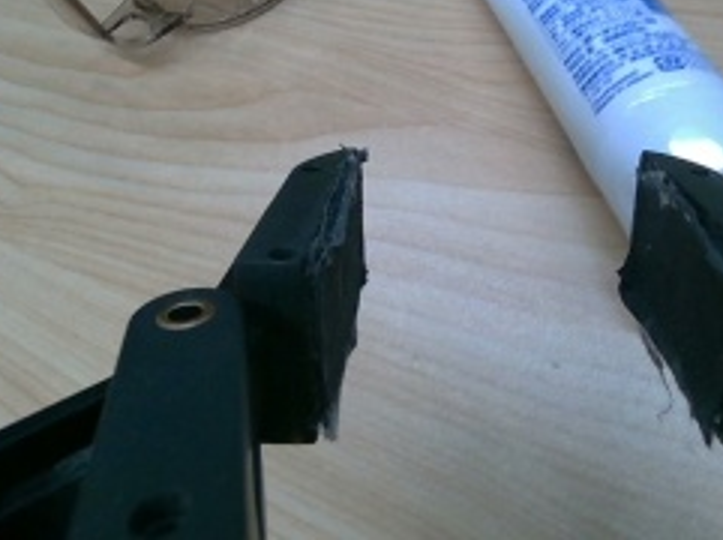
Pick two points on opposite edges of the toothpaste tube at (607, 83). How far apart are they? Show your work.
Real span ≈ 3.8 cm
Endpoints: (557, 115), (686, 33)
Span in the image = √((686 − 557)² + (115 − 33)²) = 153 px
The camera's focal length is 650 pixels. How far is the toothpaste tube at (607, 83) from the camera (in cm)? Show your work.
Distance from the camera = focal length × real span / span in the image = 650 × 3.8 / 153 = 16.1 cm
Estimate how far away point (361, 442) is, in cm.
14.9
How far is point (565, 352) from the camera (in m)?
0.155
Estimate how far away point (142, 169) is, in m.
0.211
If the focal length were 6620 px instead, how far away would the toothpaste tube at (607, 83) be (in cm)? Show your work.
Distance from the camera = focal length × real span / span in the image = 6620 × 3.8 / 153 = 164.4 cm
